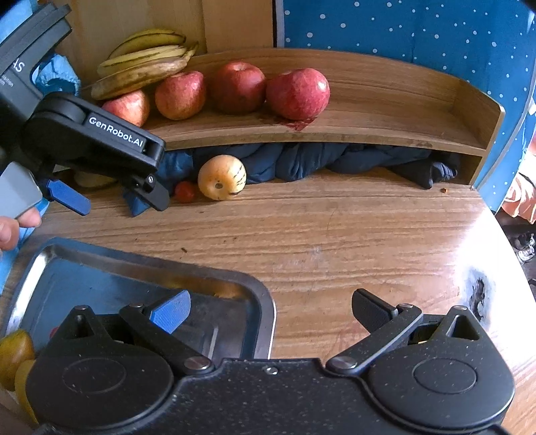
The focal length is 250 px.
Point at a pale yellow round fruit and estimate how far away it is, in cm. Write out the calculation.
Pixel: (221, 177)
Endpoints: (221, 154), (221, 200)
Apparent size = 200 - 154 = 46 px
Physical size ≈ 4.9 cm
Depth = focal length · physical size / apparent size = 250 · 4.9 / 46 = 26.6 cm
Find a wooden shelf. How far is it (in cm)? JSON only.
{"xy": [385, 130], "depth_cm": 24.8}
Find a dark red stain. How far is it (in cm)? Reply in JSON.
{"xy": [296, 124], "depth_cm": 25.2}
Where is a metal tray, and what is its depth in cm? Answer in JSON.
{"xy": [264, 301], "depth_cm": 18.7}
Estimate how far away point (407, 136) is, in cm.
24.3
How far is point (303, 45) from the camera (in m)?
0.257
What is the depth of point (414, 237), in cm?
23.6
